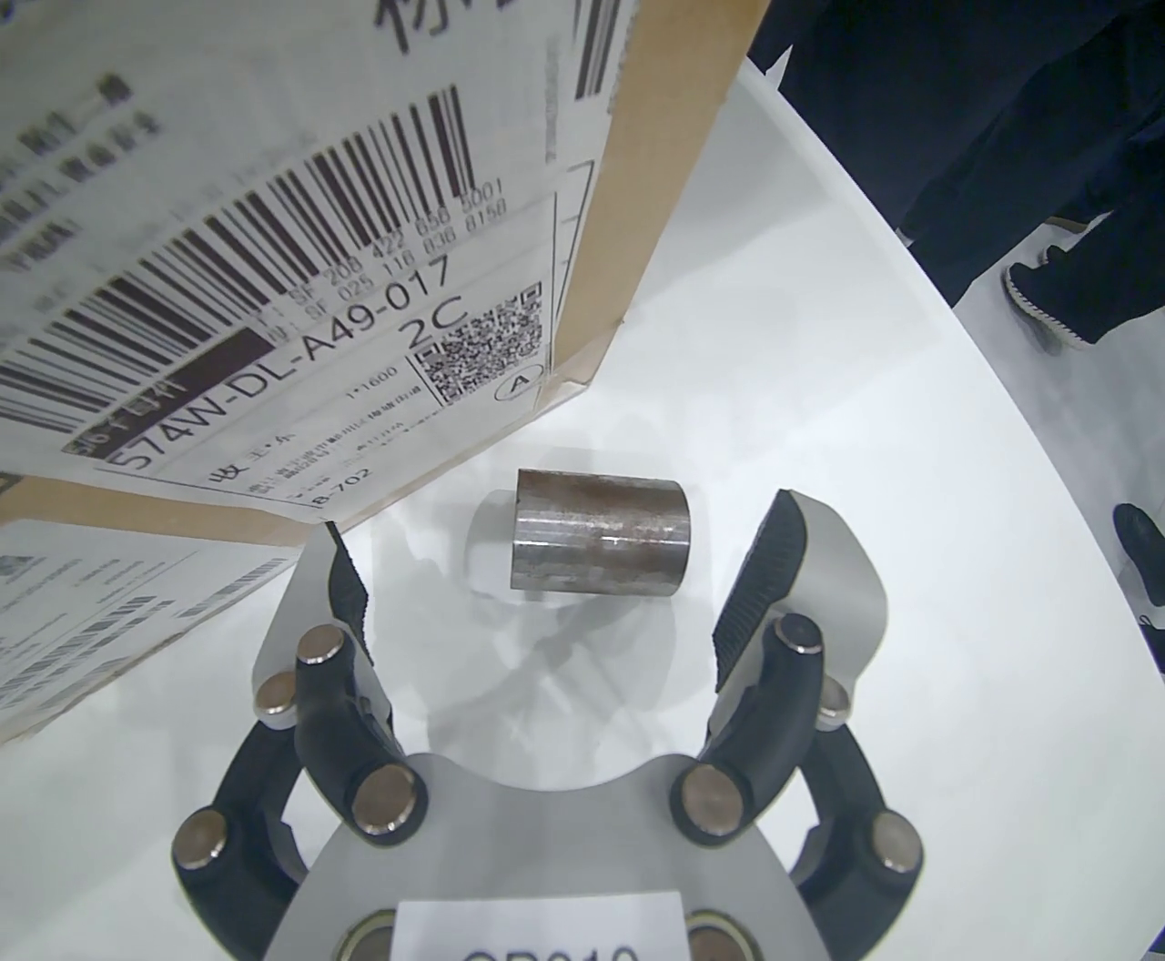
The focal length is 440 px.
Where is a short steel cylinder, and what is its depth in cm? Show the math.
Pixel: (599, 531)
Opposite edges: (513, 529), (690, 541)
Size in pixels = sqrt((690 - 513)^2 + (541 - 529)^2) = 177 px
Real size ≈ 5.1 cm
Distance = focal length * real size / size in pixels = 440 * 5.1 / 177 = 12.7 cm
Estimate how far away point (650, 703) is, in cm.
14.9
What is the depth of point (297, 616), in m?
0.085
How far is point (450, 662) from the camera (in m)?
0.142
